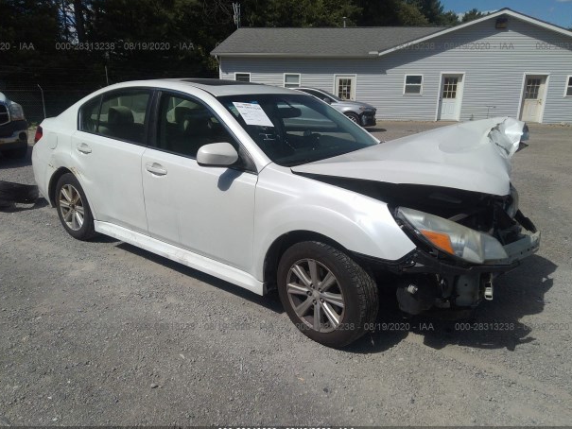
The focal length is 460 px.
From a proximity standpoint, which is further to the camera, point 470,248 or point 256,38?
point 256,38

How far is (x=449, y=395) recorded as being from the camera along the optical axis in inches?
107

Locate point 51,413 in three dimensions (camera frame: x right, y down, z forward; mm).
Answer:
(-1299, 1103, 2561)

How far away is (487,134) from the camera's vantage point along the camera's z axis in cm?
377

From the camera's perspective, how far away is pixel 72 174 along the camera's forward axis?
4803 mm

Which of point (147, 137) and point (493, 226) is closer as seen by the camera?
point (493, 226)

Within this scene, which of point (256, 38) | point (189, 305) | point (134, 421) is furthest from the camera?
point (256, 38)

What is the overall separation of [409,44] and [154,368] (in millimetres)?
22940

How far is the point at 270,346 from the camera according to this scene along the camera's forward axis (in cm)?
319

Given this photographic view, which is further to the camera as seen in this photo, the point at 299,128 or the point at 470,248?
the point at 299,128

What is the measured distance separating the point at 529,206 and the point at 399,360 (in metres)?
4.59

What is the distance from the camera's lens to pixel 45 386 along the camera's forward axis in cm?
278

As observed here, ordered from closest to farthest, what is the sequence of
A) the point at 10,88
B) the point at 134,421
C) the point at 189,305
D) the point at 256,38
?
the point at 134,421 → the point at 189,305 → the point at 10,88 → the point at 256,38

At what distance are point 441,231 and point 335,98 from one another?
16.2 meters

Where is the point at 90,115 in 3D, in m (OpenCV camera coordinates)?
(-2.01, -1.02, 4.73)

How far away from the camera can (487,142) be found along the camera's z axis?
363cm

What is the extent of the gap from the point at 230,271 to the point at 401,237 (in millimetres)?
1443

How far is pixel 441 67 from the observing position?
906 inches

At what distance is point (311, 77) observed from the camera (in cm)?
2434

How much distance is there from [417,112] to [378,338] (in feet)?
72.8

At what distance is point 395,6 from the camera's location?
5180cm

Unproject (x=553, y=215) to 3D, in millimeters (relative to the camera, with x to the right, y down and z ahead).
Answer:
(3596, 19, 6146)

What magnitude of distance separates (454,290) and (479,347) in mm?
594
